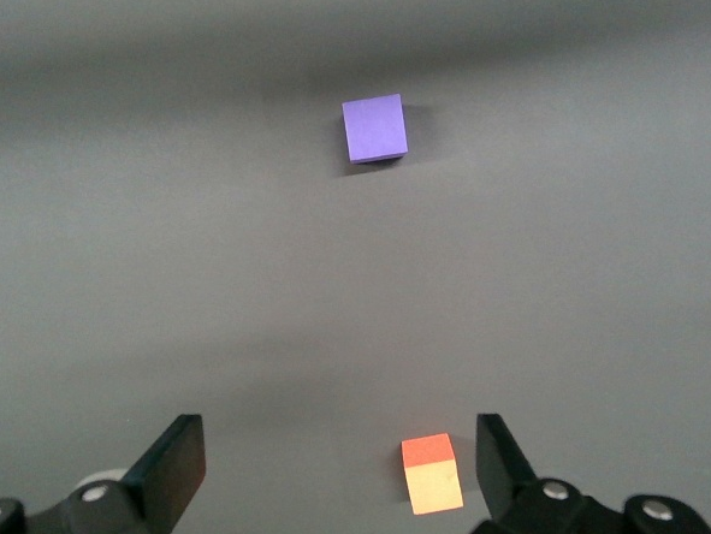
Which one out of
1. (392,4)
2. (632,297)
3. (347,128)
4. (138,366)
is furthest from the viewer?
(138,366)

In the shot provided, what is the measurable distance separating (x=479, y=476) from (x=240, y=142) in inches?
19.22

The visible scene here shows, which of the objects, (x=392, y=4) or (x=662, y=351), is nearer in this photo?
(x=392, y=4)

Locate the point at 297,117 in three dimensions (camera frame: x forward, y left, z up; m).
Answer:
(0.541, 0.067, 0.174)

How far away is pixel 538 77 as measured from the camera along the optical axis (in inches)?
20.60

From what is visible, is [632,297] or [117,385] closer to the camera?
[632,297]

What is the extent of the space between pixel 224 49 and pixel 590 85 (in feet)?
1.378

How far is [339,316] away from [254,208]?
0.548 ft

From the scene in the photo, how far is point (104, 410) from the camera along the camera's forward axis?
0.609 metres

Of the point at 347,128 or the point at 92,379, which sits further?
the point at 92,379

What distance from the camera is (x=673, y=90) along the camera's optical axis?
51.9cm

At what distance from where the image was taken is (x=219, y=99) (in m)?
0.542

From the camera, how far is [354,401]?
0.593 m

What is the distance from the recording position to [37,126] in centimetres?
55.5

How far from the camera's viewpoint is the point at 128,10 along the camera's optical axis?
53.1cm

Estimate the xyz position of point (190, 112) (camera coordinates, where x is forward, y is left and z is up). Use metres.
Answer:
(0.546, 0.193, 0.181)

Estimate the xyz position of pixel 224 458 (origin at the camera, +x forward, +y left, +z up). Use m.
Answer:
(0.613, 0.173, -0.253)

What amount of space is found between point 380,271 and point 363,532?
35.6 centimetres

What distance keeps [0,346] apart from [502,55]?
0.716 m

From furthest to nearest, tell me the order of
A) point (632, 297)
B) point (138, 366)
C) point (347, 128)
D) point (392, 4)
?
point (138, 366)
point (632, 297)
point (392, 4)
point (347, 128)

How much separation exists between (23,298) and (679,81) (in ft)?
2.720

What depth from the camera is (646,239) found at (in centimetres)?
54.6

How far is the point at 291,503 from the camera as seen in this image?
24.37 inches
